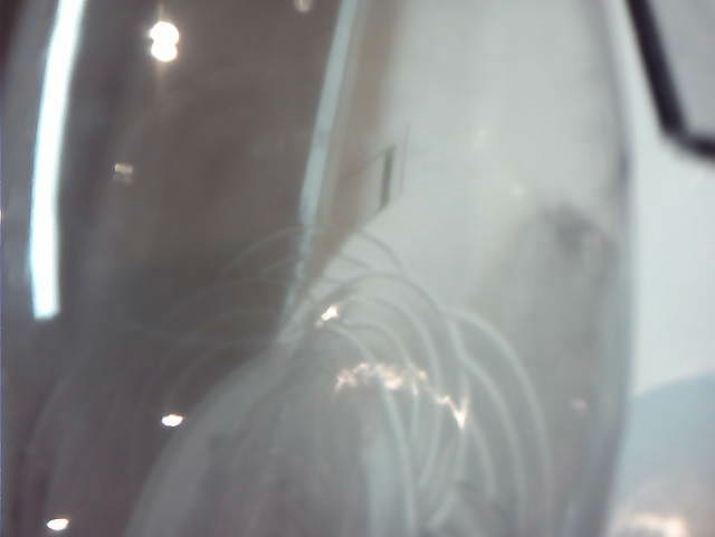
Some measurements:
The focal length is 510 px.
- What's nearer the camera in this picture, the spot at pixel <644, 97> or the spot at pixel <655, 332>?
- the spot at pixel <655, 332>
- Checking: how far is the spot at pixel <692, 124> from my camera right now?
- 158mm
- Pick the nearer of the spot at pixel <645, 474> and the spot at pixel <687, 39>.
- the spot at pixel <645, 474>
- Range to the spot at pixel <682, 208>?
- 155mm
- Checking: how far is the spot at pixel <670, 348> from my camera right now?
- 147mm
